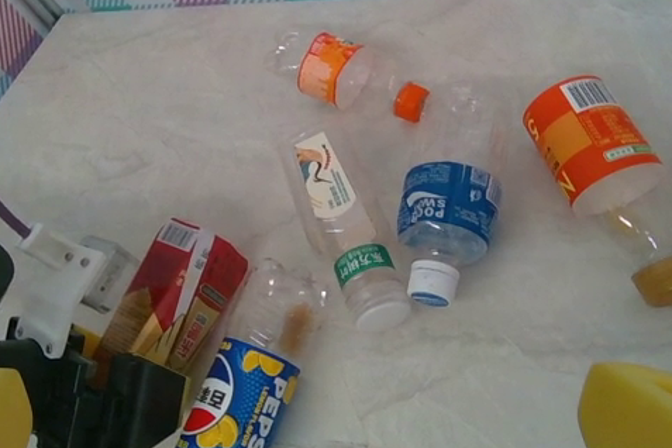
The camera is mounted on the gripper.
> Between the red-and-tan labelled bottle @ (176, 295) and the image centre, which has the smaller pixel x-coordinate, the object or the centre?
the object
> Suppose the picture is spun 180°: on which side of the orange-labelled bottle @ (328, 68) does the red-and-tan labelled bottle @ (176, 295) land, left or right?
right
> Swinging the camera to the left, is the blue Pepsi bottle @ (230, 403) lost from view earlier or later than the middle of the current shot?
later
